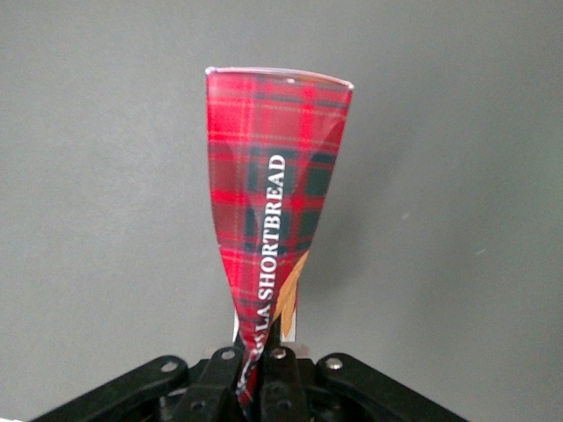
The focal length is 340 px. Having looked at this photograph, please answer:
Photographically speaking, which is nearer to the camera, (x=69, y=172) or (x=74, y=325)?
(x=69, y=172)

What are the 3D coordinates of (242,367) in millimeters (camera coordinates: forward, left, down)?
(111, 14, 50)

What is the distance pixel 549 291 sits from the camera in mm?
453

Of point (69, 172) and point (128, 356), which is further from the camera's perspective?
point (128, 356)

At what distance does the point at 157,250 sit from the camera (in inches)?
14.27

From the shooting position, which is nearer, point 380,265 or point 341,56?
point 341,56

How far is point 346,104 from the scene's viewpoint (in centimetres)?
10.6

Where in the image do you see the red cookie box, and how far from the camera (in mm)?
(274, 201), 105 mm

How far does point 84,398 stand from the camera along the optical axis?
94 mm

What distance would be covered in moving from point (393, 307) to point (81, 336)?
0.359 metres

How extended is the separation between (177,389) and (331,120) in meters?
0.096

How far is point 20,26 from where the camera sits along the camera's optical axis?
307mm

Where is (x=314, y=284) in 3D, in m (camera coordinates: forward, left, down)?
(0.399, -0.036, 0.080)

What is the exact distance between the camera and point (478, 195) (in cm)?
41.0

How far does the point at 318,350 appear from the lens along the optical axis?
416mm

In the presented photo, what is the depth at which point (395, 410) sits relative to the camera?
0.087 m

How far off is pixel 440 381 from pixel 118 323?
413 mm

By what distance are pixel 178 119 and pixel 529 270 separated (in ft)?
1.538
